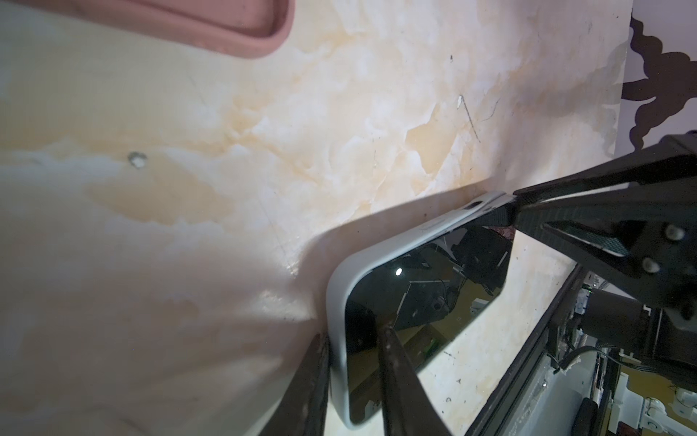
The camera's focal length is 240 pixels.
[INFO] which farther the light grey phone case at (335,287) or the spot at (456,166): the spot at (456,166)
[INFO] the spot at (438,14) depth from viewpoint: 11.7 centimetres
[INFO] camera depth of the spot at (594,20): 28.0 centimetres
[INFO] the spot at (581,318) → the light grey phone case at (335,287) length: 41.6 centimetres
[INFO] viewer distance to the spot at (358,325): 9.0 centimetres
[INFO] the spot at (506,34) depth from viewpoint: 15.9 centimetres
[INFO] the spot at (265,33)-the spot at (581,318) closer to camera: the spot at (265,33)
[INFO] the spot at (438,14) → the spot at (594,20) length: 31.1 centimetres
